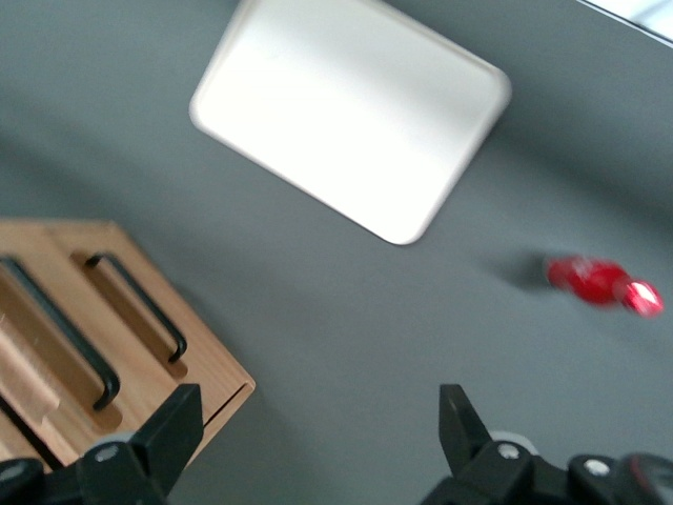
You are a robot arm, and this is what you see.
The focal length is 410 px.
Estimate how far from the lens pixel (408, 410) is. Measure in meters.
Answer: The camera is 0.597 m from pixel (408, 410).
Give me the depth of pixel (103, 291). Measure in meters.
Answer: It's roughly 0.486 m from the lens.
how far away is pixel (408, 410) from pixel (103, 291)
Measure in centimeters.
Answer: Straight line: 44.3 cm.
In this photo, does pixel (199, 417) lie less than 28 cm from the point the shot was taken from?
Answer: yes
